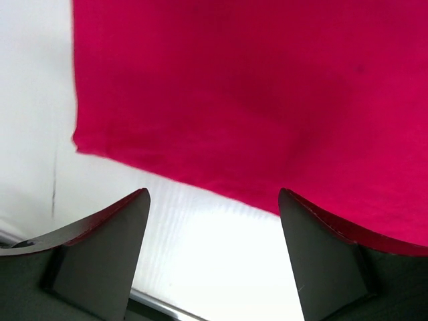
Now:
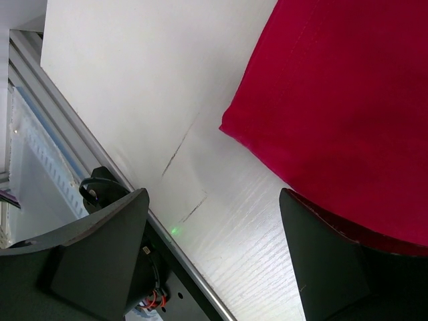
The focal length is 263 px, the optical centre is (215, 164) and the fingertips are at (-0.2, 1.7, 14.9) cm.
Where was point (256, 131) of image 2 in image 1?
[106, 141]
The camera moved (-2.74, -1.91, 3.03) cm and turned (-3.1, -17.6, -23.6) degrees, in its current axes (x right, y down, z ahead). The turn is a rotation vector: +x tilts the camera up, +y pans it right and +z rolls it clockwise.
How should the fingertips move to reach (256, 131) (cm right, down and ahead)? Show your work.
Match in image 1: (106, 141)
Lens distortion: small
Corrected for the turn = (106, 141) rotated by (3.1, 17.6, 23.6) degrees = (209, 105)
Shift in x = 209 - 256 = -47 px
Pixels from centre = 209 - 215 = -6 px
Depth = (focal length × move right - pixels from centre × move ahead) / shift = (263 × (-2.74) - (-6) × 3.03) / (-47) = (-720.62 - (-18.18)) / (-47) = -702.44 / (-47) = 14.9 cm
Right of the camera = (x - centre x) × depth / focal length = (256 - 215) × 14.9 / 263 = 2.3 cm
Down from the camera = (y - centre y) × depth / focal length = (131 - 164) × 14.9 / 263 = -1.9 cm
Offset = (right, down, depth) - fingertips = (2.3, -1.9, 14.9) - (-0.2, 1.7, 14.9) = (2.5, -3.6, 0.0) cm
Between the fingers? no
